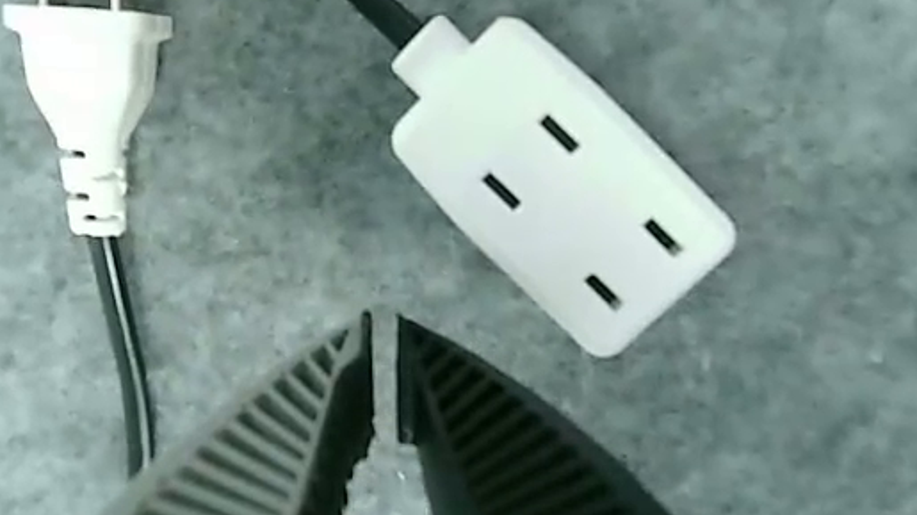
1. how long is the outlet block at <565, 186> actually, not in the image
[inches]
It measures roughly 2.2 in.
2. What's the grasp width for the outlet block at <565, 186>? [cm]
3.0 cm, roughly.
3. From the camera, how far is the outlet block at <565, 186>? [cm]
Maybe 11.9 cm.
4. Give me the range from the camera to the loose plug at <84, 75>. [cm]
I'd estimate 13.0 cm.
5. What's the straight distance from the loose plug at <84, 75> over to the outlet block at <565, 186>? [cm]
About 7.9 cm apart.
